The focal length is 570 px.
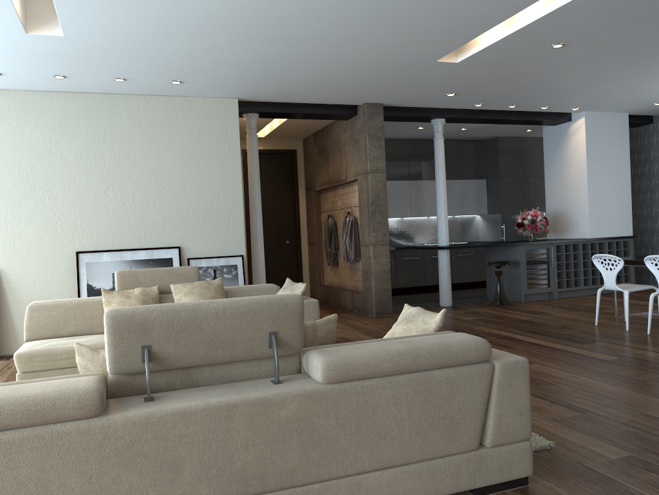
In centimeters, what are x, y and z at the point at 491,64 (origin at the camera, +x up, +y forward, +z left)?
(203, 634, -181)

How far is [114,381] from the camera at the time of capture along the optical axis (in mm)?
2238

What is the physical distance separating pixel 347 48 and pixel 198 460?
4.48m

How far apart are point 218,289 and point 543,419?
127 inches

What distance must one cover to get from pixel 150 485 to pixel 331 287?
762 centimetres

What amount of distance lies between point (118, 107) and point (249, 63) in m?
1.95

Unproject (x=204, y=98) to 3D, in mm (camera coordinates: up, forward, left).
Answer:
(1873, 7174, 1565)

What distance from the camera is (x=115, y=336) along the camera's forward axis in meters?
2.15

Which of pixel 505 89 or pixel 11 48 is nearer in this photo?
pixel 11 48

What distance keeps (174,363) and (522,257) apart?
756 cm

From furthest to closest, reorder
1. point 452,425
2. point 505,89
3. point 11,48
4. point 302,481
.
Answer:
point 505,89 → point 11,48 → point 452,425 → point 302,481

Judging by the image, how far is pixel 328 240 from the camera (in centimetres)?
984

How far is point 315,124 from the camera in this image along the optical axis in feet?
30.5

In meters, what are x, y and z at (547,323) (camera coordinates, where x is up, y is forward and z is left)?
(-0.92, 6.86, -2.62)

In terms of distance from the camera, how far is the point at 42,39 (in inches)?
195

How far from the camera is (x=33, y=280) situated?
6522mm

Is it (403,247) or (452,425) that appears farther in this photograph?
(403,247)

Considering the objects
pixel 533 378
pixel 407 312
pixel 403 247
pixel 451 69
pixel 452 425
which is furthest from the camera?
pixel 403 247

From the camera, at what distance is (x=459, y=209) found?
37.9ft

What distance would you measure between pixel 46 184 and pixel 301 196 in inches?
194

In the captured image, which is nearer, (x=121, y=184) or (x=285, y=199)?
(x=121, y=184)

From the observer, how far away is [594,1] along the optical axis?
4689 mm

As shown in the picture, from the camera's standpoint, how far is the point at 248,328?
2321 mm
